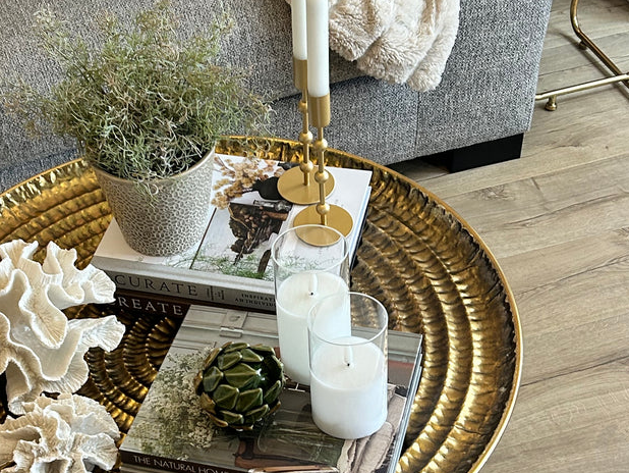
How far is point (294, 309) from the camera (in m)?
0.92
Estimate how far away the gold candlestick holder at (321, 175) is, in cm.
110.0
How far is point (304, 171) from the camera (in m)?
1.15
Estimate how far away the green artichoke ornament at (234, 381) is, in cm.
91.7
